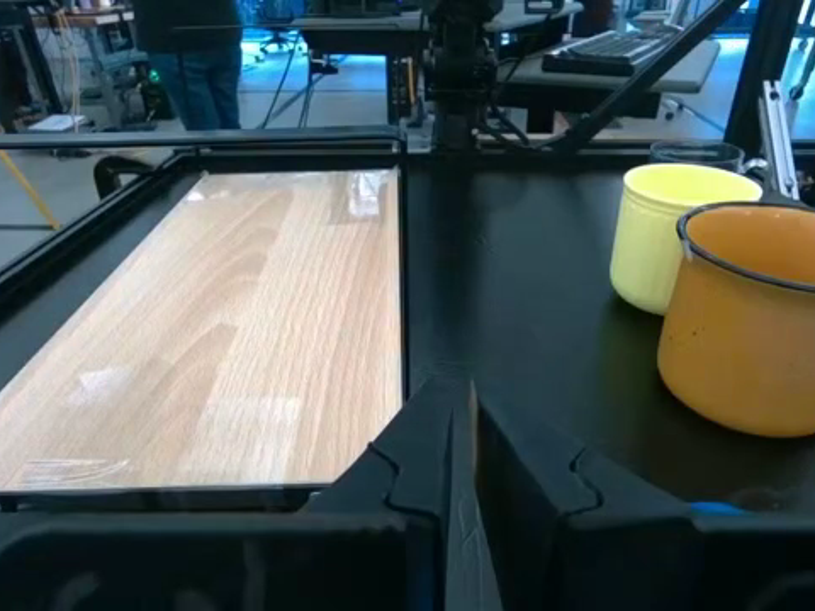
If the camera may only move in a straight line, which of the yellow mug seen at (668, 187) or the orange-brown mug seen at (800, 299) is the shorter trip to bump?
the orange-brown mug
Towing the yellow mug seen at (668, 187) and the orange-brown mug seen at (800, 299) away from the lens together, is the orange-brown mug seen at (800, 299) the trailing one?
yes
Measuring distance in pixels from the image's bottom edge, which of the yellow mug seen at (668, 187) or the orange-brown mug seen at (800, 299) is farther?
the yellow mug
